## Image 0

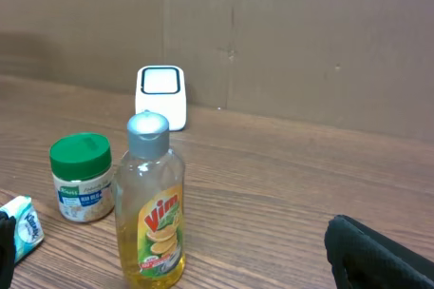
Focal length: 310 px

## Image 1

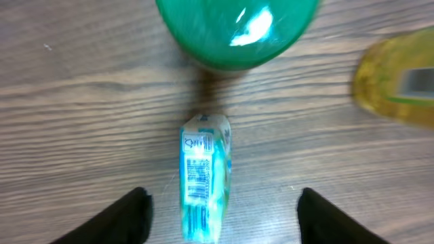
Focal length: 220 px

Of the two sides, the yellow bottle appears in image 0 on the left.
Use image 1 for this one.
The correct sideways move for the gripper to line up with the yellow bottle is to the right.
